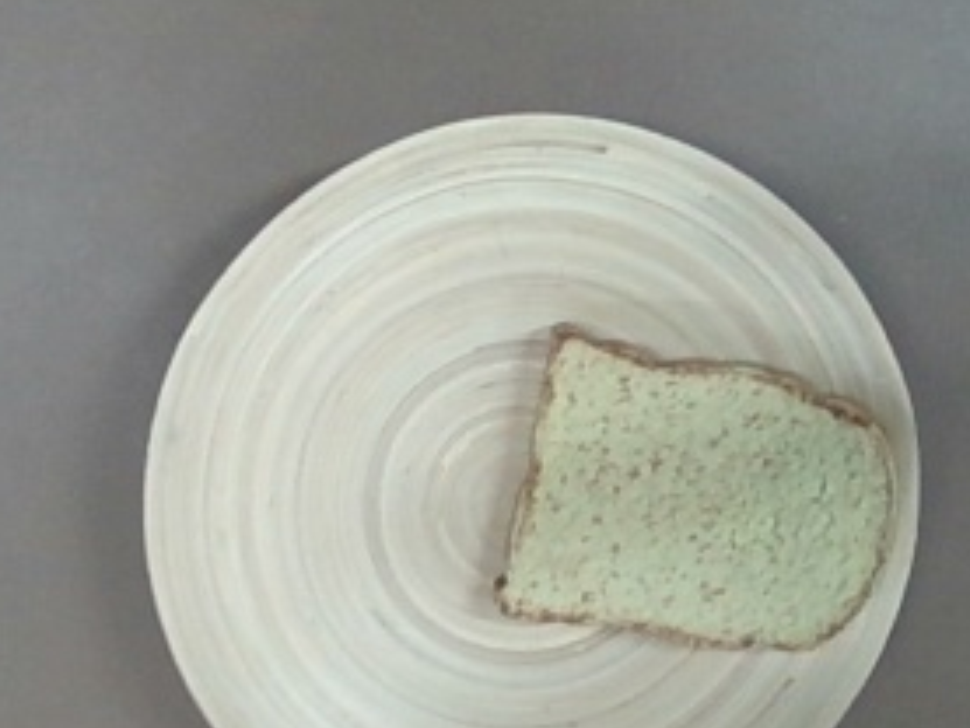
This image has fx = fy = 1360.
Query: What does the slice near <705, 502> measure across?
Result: 13.9 cm
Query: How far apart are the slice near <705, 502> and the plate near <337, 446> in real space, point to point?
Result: 14.6 cm
